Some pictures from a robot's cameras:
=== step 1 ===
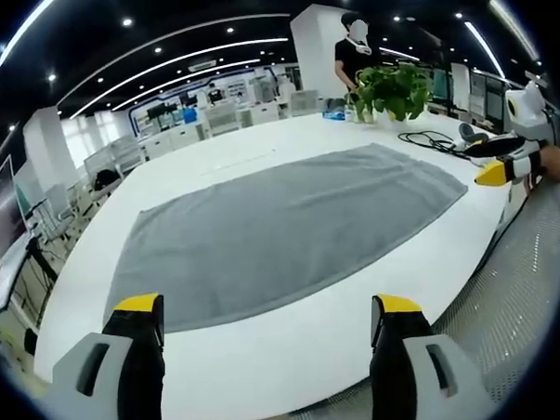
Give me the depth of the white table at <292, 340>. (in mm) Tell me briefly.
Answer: Somewhere near 156 millimeters.
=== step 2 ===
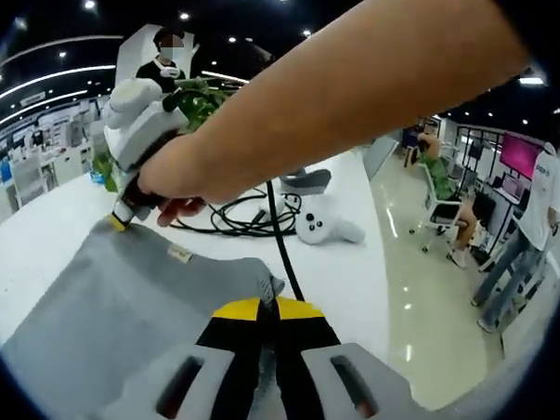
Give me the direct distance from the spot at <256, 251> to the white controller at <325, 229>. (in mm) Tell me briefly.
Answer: Roughly 127 millimeters in a straight line.
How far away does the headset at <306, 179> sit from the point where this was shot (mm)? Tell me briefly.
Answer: 484 millimeters, roughly.
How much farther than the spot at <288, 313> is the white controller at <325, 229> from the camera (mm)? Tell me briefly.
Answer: Roughly 255 millimeters farther from the camera.
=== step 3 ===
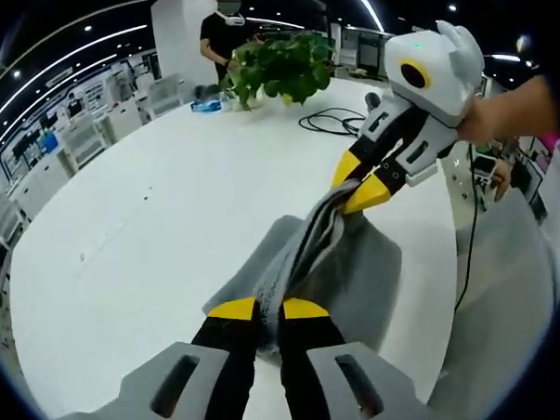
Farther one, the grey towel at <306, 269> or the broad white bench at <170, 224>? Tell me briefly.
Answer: the broad white bench
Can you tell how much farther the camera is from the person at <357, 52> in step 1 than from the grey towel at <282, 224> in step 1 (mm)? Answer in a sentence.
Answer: The person at <357, 52> in step 1 is farther by 923 millimeters.
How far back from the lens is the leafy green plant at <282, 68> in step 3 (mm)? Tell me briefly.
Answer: Maybe 487 millimeters.
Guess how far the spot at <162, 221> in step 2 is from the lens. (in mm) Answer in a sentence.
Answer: Its depth is about 187 millimeters.
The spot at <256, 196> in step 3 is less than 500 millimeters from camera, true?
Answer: Yes.
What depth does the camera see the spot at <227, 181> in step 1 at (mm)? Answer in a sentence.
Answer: It's roughly 469 millimeters from the lens.
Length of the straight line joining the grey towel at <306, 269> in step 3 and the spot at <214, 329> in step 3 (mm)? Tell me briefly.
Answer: Roughly 76 millimeters in a straight line.
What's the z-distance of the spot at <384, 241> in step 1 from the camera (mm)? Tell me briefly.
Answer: Depth: 236 millimeters.
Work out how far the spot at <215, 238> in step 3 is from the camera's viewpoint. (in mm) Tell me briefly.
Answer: Estimated at 281 millimeters.
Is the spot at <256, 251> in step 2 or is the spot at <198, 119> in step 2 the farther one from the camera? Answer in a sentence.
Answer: It would be the spot at <198, 119> in step 2.
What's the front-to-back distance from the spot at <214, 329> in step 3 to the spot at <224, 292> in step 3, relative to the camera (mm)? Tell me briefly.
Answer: Around 137 millimeters deeper.
